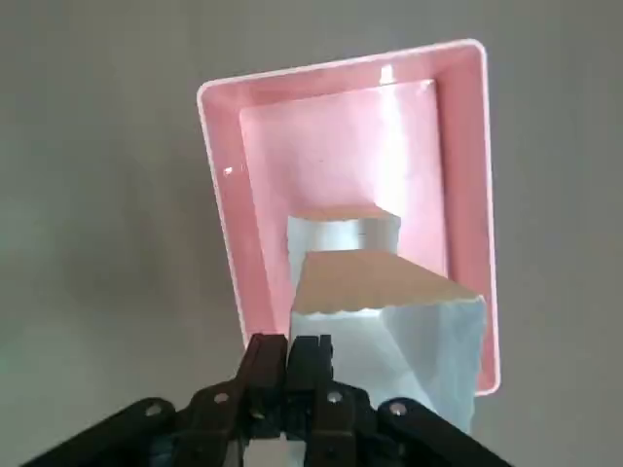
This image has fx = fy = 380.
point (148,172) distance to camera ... 431 millimeters.
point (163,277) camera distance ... 457 millimeters.
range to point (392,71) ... 348 millimeters.
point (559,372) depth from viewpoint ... 460 millimeters.
